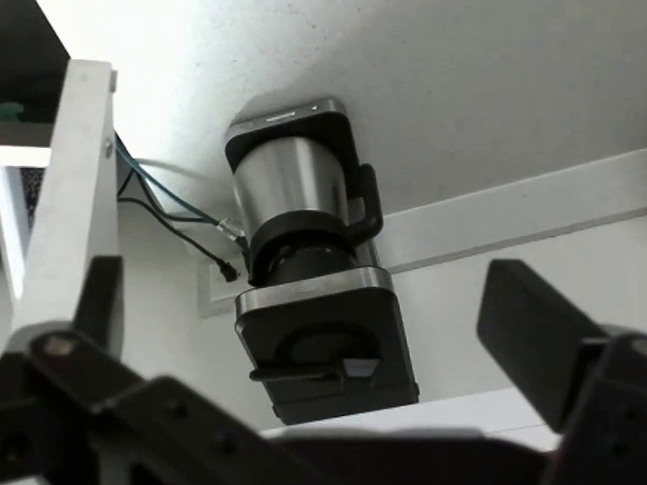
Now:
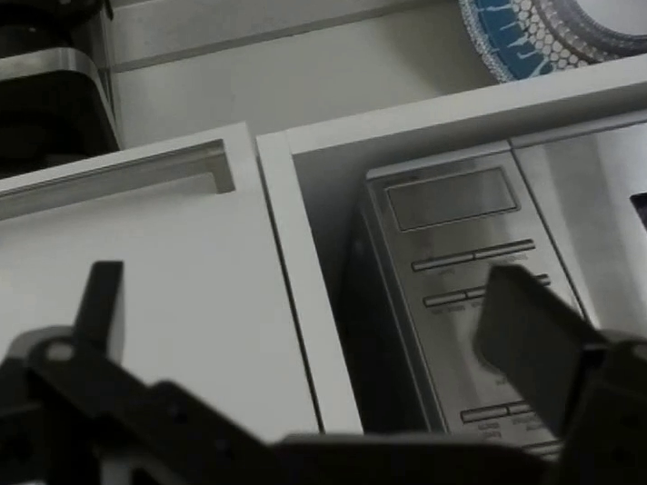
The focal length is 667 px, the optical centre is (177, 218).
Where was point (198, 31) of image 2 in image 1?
[456, 236]
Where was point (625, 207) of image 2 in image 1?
out of view
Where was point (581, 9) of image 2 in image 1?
out of view
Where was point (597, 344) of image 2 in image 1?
on the gripper
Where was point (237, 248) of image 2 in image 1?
hidden
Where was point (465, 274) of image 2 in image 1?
out of view
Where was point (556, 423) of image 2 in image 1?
on the gripper
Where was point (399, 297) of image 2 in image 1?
out of view
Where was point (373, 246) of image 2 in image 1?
out of view
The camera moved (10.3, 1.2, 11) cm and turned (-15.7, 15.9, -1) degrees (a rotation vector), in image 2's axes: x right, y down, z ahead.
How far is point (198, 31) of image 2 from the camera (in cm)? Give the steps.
Match in image 1: (456, 236)
Lens distortion: small
Corrected for the turn = (456, 236) rotated by (15.7, -15.9, 1) degrees = (262, 57)
Parallax in x = 262 − 198 = 64 px
Pixels from centre = 262 − 177 = 85 px
Depth = (focal length × move right − pixels from centre × move ahead) ÷ parallax = (667 × 10.3 − 85 × 11) ÷ 64 = (6870.1 − 935) ÷ 64 = 5935.1 ÷ 64 = 92.7 cm
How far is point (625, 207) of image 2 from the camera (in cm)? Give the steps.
Match in image 1: out of view, so can't triangulate
Depth ≈ 39.8 cm
